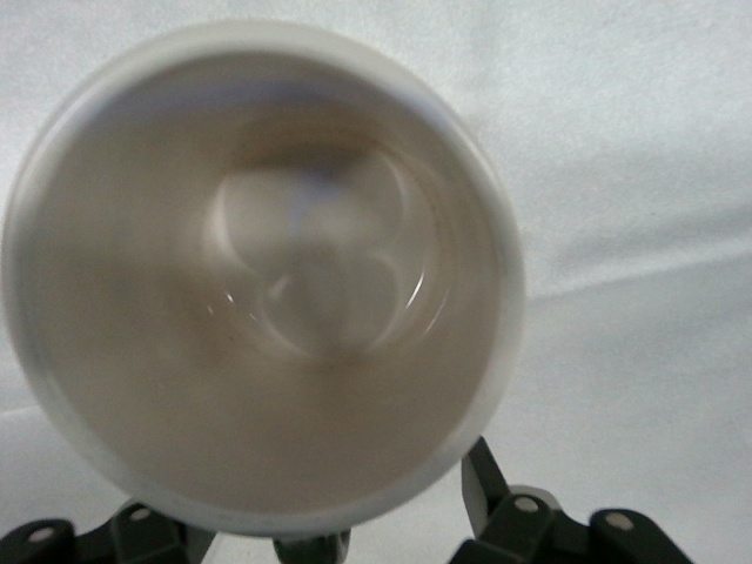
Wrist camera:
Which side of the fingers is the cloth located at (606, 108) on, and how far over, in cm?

Right 9.0cm.

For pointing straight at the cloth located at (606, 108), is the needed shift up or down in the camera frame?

Up.

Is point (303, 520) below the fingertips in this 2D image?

Yes.

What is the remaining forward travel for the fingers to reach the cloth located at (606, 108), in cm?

0.6cm.

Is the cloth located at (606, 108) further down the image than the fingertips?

No.

